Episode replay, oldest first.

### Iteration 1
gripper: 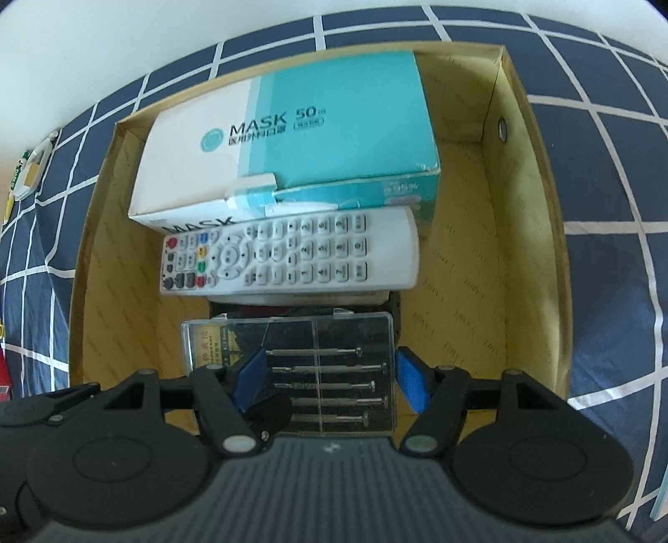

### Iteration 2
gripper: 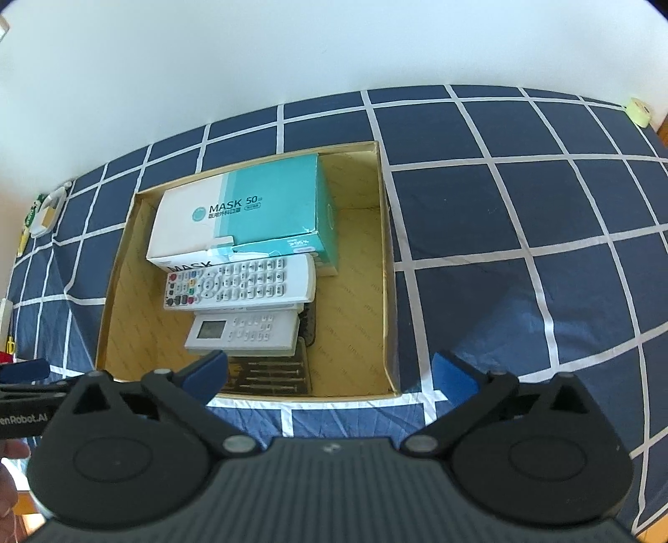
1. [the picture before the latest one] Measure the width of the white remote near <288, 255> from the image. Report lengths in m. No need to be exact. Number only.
0.05
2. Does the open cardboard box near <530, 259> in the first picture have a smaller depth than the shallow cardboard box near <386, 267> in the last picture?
yes
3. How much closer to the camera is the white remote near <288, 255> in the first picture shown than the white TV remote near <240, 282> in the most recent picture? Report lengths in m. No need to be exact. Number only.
0.12
